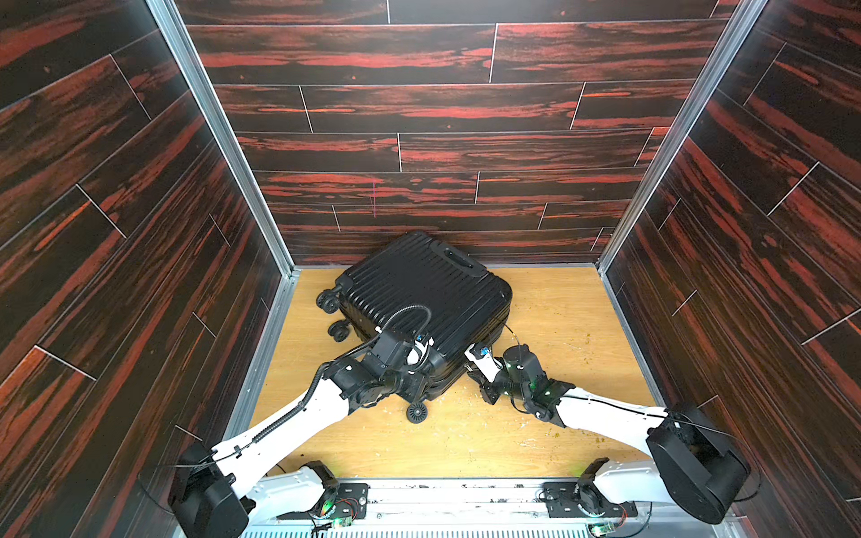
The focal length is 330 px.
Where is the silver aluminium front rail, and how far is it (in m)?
(400, 508), 0.746 m
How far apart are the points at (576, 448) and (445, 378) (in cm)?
37.9
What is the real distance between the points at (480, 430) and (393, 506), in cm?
27.3
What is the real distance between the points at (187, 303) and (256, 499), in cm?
50.3
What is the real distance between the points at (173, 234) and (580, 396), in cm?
89.8
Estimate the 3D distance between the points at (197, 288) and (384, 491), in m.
0.661
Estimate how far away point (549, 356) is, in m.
0.992
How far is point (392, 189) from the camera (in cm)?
99.3
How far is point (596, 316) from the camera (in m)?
1.090
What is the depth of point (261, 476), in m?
0.449
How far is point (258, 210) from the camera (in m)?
1.033
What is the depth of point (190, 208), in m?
0.766
